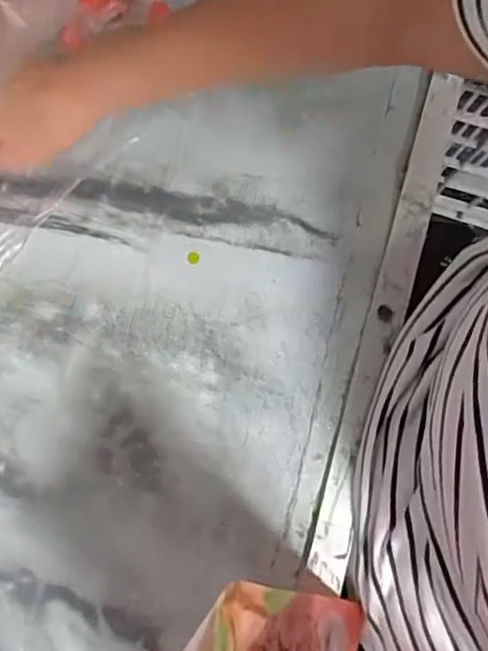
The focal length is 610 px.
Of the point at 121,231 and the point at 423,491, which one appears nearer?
the point at 423,491

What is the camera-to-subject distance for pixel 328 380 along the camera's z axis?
421mm

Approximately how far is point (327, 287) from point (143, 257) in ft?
0.429

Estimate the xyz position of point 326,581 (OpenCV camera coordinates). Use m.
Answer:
(0.047, 0.151, 0.395)

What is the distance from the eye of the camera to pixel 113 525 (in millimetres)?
389

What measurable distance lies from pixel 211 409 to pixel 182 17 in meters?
0.245

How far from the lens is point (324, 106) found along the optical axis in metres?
0.460

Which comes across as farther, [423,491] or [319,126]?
[319,126]

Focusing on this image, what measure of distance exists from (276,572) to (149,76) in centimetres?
31.4

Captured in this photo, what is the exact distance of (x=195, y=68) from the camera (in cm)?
35.3

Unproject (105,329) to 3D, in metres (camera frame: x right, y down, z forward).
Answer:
(-0.096, 0.000, 0.412)

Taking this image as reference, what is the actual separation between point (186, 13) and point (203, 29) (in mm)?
13

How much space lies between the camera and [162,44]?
1.117ft

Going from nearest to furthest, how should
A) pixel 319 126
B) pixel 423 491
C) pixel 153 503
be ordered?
pixel 423 491 → pixel 153 503 → pixel 319 126

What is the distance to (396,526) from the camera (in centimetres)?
37.2

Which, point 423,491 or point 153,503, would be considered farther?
point 153,503

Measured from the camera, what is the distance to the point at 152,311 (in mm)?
416

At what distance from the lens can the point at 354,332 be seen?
42.9 centimetres

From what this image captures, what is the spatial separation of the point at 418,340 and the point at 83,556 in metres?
0.247

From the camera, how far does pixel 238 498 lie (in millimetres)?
403

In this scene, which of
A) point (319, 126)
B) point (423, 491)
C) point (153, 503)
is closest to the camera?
point (423, 491)

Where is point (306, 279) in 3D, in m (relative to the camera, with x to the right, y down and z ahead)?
(0.042, -0.035, 0.431)

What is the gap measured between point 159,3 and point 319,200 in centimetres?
20.0
